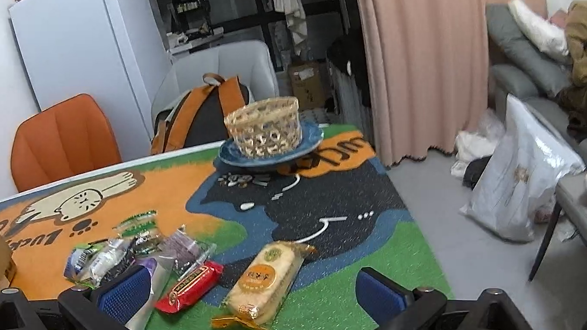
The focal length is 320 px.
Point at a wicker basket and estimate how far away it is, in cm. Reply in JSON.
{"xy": [264, 127], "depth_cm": 42.3}
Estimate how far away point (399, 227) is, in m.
0.293
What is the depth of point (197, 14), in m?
2.781
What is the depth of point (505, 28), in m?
1.217
